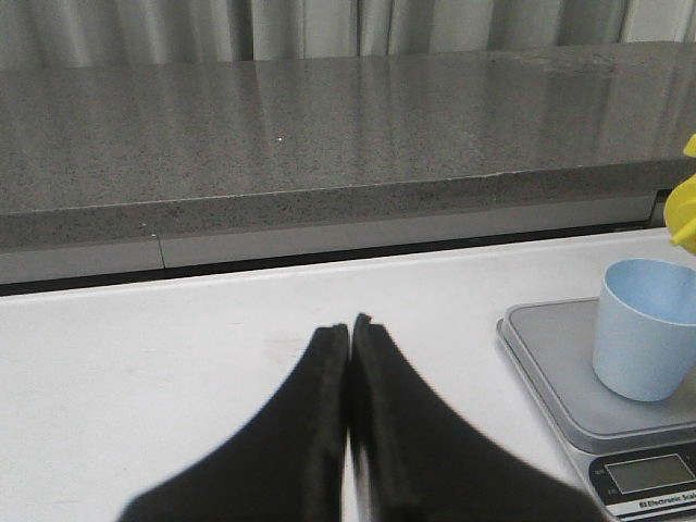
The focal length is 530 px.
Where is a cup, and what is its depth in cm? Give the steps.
Position in the image: (644, 353)
Edge pixels: (644, 259), (644, 400)
Size in the image = 400 - 259 = 141 px
True size: about 10.3 cm
Depth = focal length * true size / size in the image = 530 * 10.3 / 141 = 38.7 cm
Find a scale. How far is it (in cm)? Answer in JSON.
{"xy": [629, 448], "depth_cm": 37.4}
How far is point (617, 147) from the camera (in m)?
0.661
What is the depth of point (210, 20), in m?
1.048
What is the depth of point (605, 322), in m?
0.376
